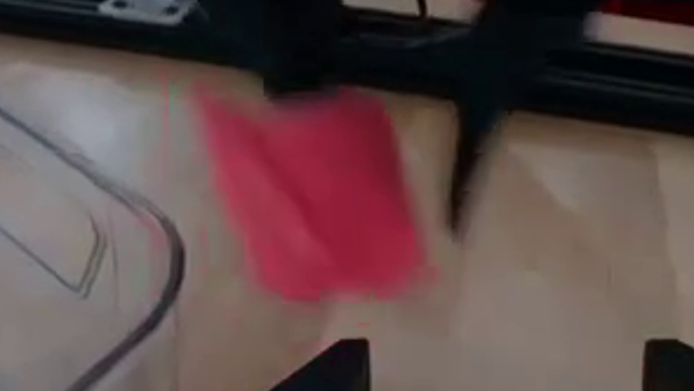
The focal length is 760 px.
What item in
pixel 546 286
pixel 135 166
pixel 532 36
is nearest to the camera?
pixel 532 36

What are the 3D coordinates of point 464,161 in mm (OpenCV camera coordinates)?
(33, -9, 208)

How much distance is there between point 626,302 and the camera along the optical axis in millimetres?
283

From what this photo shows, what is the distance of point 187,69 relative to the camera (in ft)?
1.481

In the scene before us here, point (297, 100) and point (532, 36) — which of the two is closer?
point (532, 36)

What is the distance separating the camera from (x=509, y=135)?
39.4cm

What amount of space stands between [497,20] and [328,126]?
0.053 meters

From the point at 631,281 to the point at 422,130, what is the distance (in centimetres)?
14.3

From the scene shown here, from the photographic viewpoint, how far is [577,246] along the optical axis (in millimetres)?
314

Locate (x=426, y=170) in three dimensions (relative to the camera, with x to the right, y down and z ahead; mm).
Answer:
(39, -12, 363)

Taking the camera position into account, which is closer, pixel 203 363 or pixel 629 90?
pixel 203 363

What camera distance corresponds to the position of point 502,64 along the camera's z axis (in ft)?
0.597

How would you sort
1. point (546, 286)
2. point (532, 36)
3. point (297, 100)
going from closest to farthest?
1. point (532, 36)
2. point (297, 100)
3. point (546, 286)

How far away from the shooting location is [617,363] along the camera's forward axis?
0.256m

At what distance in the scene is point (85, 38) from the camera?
0.469 m

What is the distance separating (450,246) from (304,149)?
0.129m

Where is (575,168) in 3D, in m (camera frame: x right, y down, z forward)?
(0.113, -0.013, 0.368)

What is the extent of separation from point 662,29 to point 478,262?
315 millimetres

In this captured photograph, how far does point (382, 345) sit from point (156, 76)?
0.795 feet

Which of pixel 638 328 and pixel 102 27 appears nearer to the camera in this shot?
pixel 638 328

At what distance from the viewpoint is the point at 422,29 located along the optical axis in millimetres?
450

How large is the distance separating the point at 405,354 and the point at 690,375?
0.180m

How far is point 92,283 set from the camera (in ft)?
0.956
